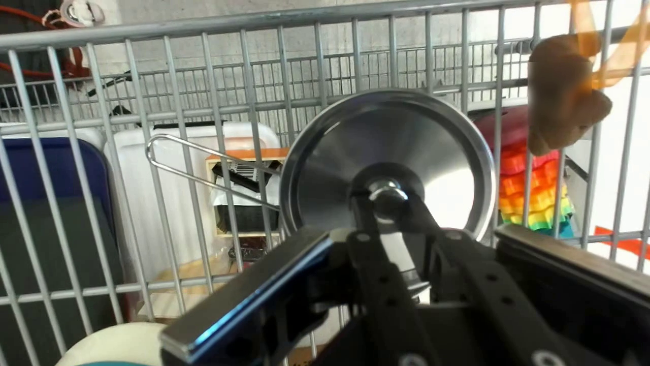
Please report the distance between the lens and the silver lid @ (x=325, y=152).
Roughly 7.7 inches.
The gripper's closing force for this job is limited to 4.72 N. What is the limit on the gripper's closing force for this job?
4.72 N
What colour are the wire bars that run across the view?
Silver-grey
Can you tell how far the point at (x=479, y=28) is from the camera?
Maybe 34.1 inches.
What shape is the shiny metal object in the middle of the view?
The shiny metal object is round.
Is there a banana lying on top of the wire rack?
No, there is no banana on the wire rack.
